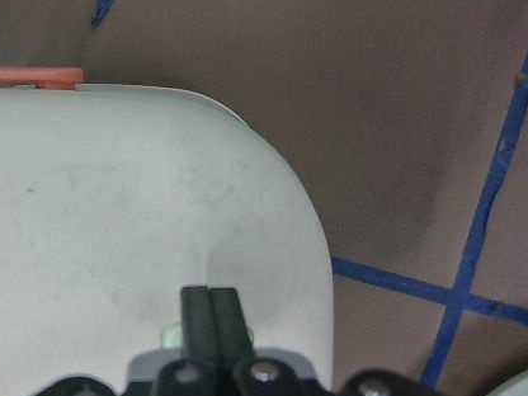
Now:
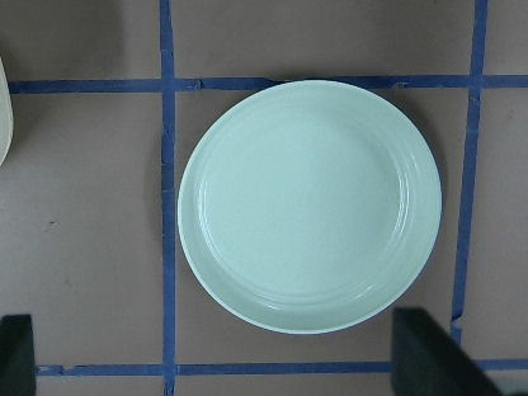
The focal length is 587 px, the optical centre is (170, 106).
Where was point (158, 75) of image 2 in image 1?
[448, 284]
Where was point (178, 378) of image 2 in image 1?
out of view
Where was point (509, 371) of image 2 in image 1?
out of view
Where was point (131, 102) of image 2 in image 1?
[403, 306]
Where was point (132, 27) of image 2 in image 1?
[436, 215]
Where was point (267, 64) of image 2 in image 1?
out of view
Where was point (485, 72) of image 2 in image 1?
out of view
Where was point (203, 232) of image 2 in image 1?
out of view
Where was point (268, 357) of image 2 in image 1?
out of view
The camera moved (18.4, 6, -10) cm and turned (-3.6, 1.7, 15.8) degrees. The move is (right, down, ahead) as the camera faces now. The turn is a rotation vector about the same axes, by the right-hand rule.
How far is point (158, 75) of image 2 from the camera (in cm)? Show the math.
Match in image 1: (448, 284)
Lens distortion: small
Corrected for the turn = (448, 284) rotated by (3.6, -1.7, -15.8) degrees = (456, 165)
Disparity in x = 456 − 158 = 298 px
Pixels from centre = 456 − 170 = 286 px
Depth = (focal length × move right − pixels from centre × move ahead) ÷ disparity = (587 × 18.4 − 286 × (-10)) ÷ 298 = (10800.8 − (-2860)) ÷ 298 = 13660.8 ÷ 298 = 45.8 cm
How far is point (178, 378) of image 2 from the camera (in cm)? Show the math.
Match in image 1: out of view, so can't triangulate
Depth ≈ 49.8 cm
